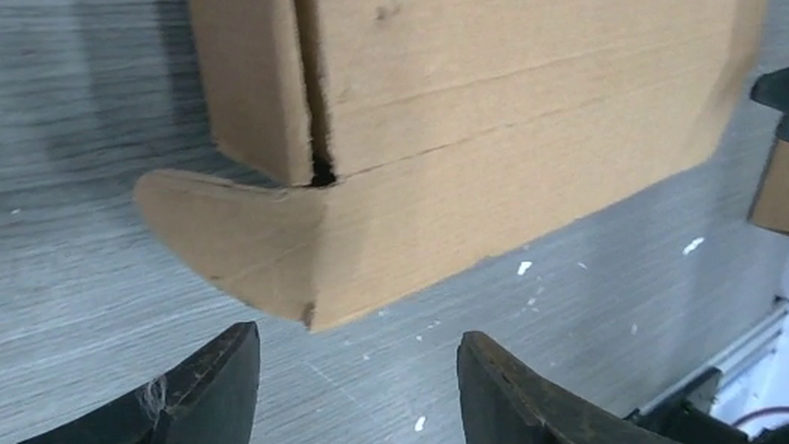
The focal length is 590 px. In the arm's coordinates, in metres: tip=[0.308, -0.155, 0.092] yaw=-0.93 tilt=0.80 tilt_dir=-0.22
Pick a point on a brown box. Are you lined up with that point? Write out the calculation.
Brown box: at (496, 66)
Where the gripper would land, going straight down: (301, 299)
Offset right in the picture ≈ 0.066 m
Offset up in the picture ≈ 0.060 m
Picture right, in the arm's axes = (cos(yaw), sin(yaw)) = (cos(-0.93), sin(-0.93)) = (0.598, -0.802)
Picture up, in the arm's axes = (-sin(yaw), cos(yaw)) = (0.802, 0.598)
Move = offset right × picture right + offset up × picture up = 0.066 × (0.598, -0.802) + 0.060 × (0.802, 0.598) = (0.088, -0.017) m
New position = tip + move = (0.308, -0.155) + (0.088, -0.017) = (0.396, -0.172) m
Distance to move = √(0.088² + (-0.017)²) = 0.090 m
Lined up (within 0.02 m)? 0.090 ≥ 0.02, so no
